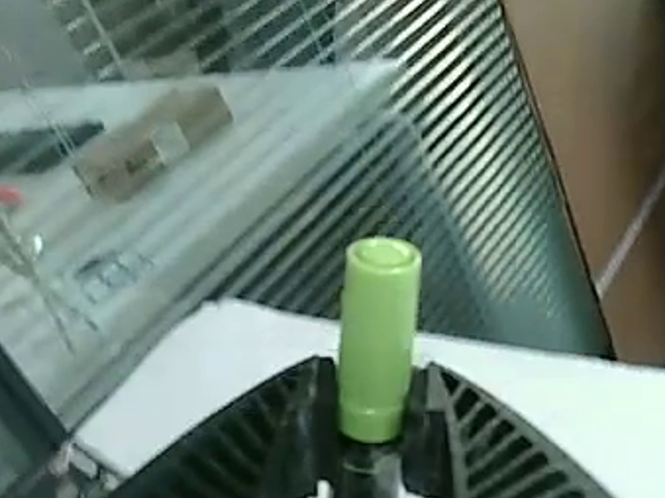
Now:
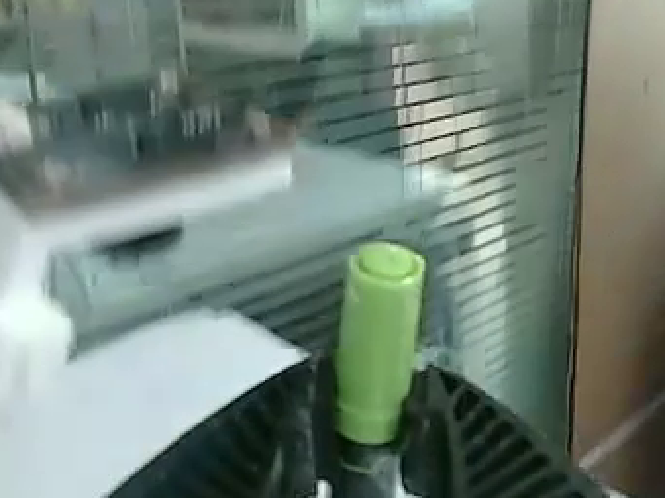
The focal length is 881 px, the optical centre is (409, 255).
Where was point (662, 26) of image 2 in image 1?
out of view
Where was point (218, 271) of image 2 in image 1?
[200, 253]
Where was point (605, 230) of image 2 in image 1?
[549, 54]
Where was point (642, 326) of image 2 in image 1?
[616, 127]
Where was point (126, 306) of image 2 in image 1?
[130, 321]
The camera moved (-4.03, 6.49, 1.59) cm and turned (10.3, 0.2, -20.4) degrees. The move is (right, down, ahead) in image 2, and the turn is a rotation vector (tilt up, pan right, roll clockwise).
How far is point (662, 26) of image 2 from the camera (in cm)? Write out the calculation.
Match in image 1: out of view, so can't triangulate
Depth by eye ≈ 134.1 cm
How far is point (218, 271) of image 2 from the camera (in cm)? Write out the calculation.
Match in image 1: (200, 253)
Lens distortion: small
With the camera's turn undone = (200, 253) rotated by (-10.3, -0.2, 20.4) degrees = (181, 335)
Parallax in y = 335 - 271 = 64 px
Pixels from centre = 335 - 255 = 80 px
Depth = (focal length · move down - pixels from centre · move ahead) / parallax = (881 · 6.49 - 80 · 1.59) / 64 = (5717.69 - 127.2) / 64 = 5590.49 / 64 = 87.4 cm
